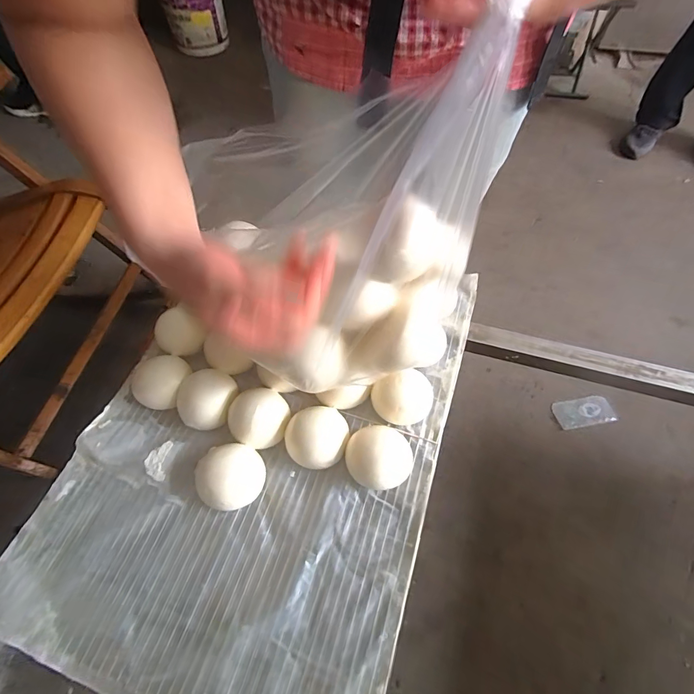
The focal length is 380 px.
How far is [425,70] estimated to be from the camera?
46.0cm

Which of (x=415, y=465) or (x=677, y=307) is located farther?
(x=677, y=307)

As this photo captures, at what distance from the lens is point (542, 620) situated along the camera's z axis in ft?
2.462

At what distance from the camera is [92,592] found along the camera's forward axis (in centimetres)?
48.6

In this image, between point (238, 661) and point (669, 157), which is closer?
point (238, 661)

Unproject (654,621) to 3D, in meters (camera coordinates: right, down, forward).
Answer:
(0.606, 0.542, 0.755)

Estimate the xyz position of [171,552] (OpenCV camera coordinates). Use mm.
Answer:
(-233, 273, 508)

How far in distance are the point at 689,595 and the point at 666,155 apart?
1442mm

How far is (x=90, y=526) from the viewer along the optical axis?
0.521 meters

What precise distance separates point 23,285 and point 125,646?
0.604 meters

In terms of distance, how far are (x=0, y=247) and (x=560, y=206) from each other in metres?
1.579

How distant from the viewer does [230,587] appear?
0.487m

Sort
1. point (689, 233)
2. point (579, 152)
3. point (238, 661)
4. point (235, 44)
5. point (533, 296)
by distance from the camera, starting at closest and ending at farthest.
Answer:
point (238, 661) < point (533, 296) < point (689, 233) < point (579, 152) < point (235, 44)

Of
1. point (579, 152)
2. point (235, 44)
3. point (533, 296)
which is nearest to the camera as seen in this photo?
point (533, 296)

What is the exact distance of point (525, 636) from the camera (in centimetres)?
73.9

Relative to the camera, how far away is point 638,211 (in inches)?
53.67

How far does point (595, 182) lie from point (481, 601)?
145.8cm

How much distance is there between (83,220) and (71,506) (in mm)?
532

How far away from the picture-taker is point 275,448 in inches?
22.15

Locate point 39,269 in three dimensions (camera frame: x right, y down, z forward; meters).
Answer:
(-0.562, -0.142, 0.700)

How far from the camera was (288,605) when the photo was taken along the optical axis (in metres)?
0.472

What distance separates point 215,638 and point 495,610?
0.560m

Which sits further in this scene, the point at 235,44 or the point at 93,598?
the point at 235,44
